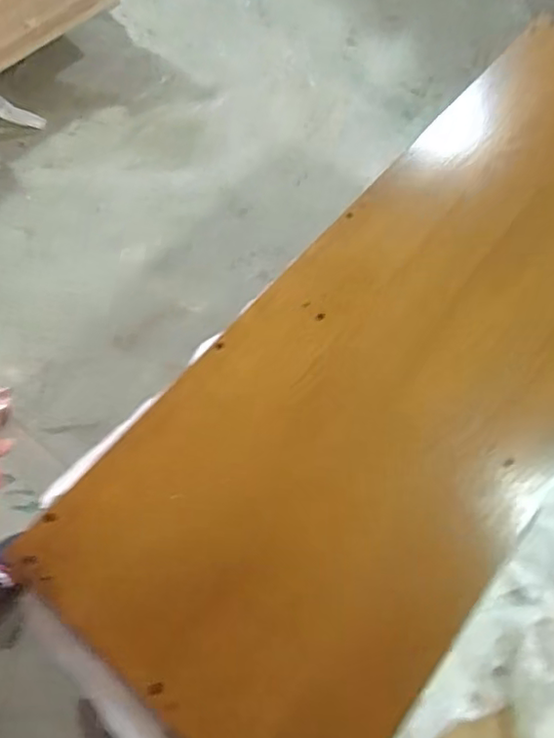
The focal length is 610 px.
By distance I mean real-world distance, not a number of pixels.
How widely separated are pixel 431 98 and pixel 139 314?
103.6 centimetres

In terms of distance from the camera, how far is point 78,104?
1485mm

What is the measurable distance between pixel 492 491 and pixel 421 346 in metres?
0.188

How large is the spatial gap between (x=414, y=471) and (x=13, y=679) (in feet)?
2.574

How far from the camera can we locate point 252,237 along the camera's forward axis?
144.5 centimetres

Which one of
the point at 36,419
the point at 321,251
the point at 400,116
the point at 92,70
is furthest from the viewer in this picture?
the point at 400,116

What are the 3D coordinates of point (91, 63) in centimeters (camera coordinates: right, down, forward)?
(-48.4, -79.1, 152.0)

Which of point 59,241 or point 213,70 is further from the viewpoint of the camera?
point 213,70

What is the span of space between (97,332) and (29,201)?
377 mm

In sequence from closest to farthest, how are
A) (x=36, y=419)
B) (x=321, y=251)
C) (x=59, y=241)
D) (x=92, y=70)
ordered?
(x=321, y=251) < (x=36, y=419) < (x=59, y=241) < (x=92, y=70)

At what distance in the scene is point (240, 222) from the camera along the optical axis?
4.805 feet

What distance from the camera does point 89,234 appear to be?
1.364 m

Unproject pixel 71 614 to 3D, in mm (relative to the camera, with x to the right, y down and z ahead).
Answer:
(-206, 243, 595)

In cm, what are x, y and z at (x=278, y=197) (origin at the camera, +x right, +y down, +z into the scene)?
(-0.3, -42.6, 150.9)

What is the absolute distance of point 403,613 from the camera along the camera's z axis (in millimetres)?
636

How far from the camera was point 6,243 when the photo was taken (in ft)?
4.322

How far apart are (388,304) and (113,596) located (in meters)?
0.474

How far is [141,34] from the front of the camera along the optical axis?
1638 mm

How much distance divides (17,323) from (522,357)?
3.245ft

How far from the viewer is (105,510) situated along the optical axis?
0.640 metres

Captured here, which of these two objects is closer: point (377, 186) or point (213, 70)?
point (377, 186)

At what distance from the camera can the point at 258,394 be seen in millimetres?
724
